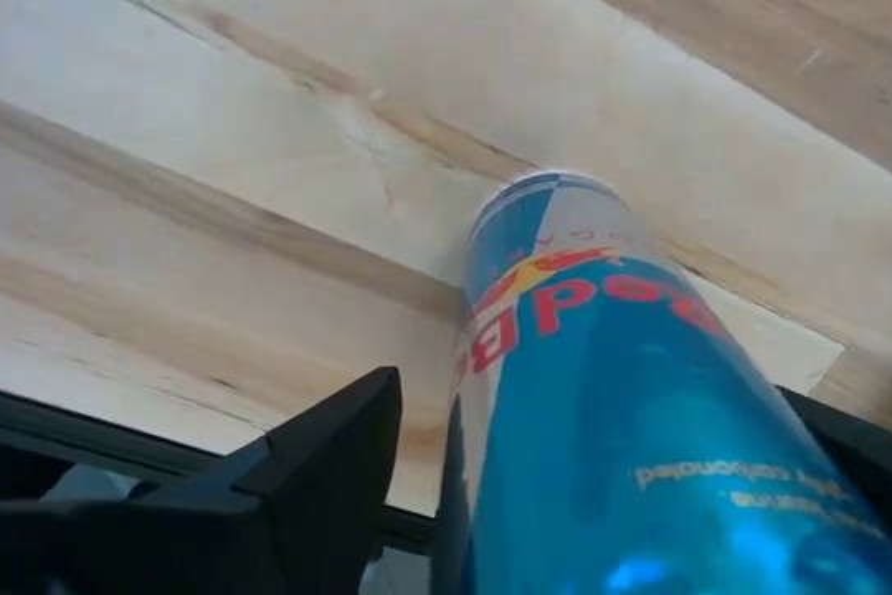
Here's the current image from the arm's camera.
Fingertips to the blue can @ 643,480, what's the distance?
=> 5.7 cm.
